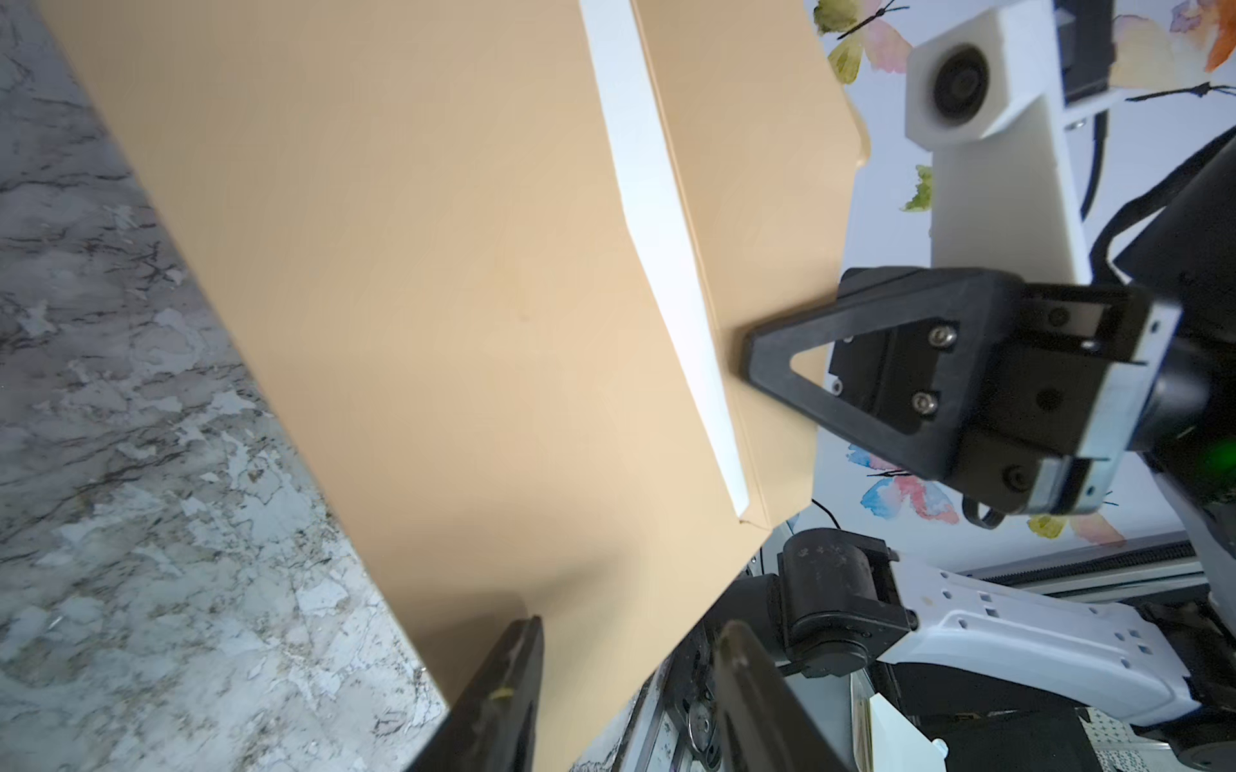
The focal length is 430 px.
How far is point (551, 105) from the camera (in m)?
0.081
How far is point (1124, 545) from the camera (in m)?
0.541
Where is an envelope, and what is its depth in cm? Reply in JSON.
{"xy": [375, 156], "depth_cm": 6.5}
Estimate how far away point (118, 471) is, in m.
0.147
